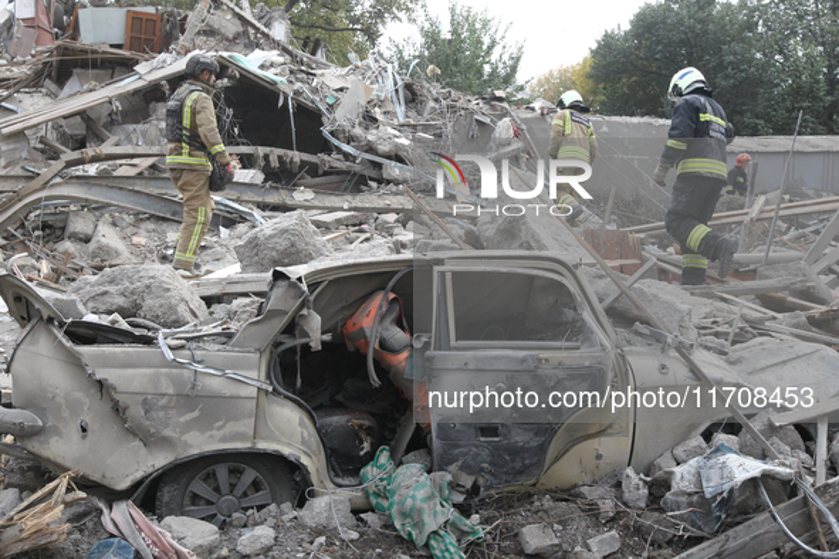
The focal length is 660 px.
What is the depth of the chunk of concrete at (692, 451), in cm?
329.1
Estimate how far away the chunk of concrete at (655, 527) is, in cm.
312.1
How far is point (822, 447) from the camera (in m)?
3.336
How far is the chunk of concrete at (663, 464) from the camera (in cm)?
327.9
